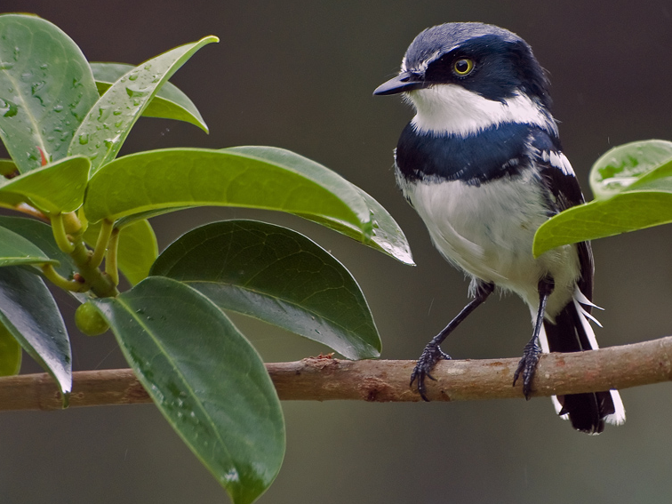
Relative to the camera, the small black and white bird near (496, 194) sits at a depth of 26.0 centimetres.
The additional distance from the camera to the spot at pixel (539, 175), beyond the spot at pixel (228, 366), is 8.1 centimetres.
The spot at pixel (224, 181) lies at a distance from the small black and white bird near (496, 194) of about 9.5 centimetres.
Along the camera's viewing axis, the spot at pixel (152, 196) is 18.2 centimetres out.
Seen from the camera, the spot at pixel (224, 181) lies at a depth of 17.6 centimetres.
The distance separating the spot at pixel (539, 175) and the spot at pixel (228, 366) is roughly 10.2 centimetres.
